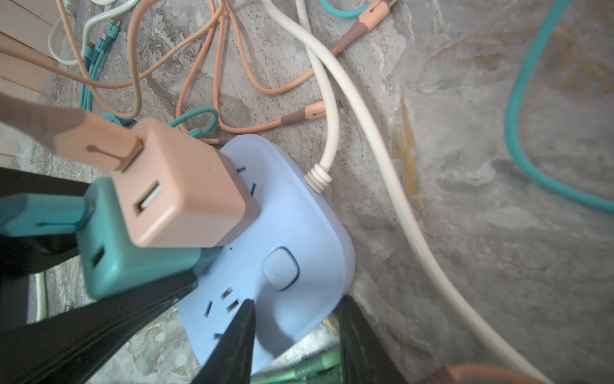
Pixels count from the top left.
(1) To separate the teal plug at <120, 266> from the button at <280, 268> by inserting the gripper between them, on which side of the button at <280, 268> does it enter in the image, left or right?
a) left
b) right
Solution: a
(2) Where would you grab the teal plug, its right or left side, to pull it in toward the middle of the image?
a) right
b) left
Solution: a
